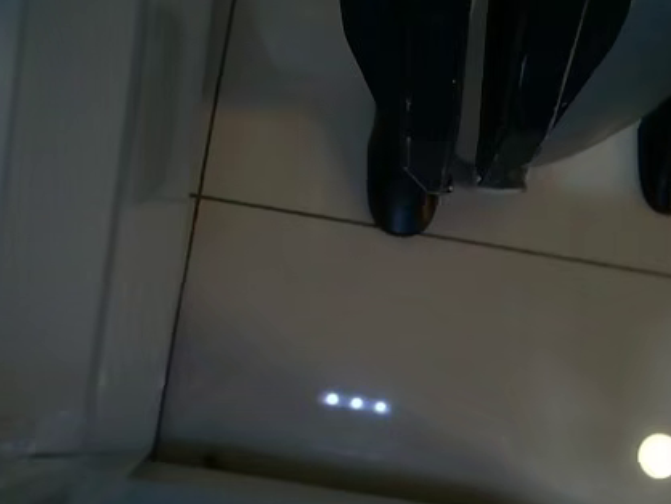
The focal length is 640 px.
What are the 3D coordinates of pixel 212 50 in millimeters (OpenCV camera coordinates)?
(-116, -192, 625)

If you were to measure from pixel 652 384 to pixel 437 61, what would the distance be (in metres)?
0.64

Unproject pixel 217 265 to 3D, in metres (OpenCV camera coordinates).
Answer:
(-0.113, 0.014, 0.633)

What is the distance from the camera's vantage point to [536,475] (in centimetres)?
60.9

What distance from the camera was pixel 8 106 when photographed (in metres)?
0.30

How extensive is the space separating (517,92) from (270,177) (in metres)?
0.56

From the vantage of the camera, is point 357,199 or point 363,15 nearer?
point 363,15

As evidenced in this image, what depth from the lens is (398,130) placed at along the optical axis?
8.7 centimetres

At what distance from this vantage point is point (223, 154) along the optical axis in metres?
0.63

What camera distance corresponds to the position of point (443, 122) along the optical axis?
85 millimetres

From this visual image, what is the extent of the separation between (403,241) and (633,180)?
0.814 feet

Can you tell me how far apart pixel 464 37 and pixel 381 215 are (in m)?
0.53

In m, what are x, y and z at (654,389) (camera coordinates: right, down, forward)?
(0.326, 0.141, 0.617)

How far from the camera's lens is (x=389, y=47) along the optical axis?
2.99 inches

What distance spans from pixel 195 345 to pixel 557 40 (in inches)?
23.10

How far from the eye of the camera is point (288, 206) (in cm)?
63.2

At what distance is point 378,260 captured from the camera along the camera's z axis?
63.3 cm

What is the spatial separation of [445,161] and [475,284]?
55.3 cm

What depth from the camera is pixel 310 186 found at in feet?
2.07
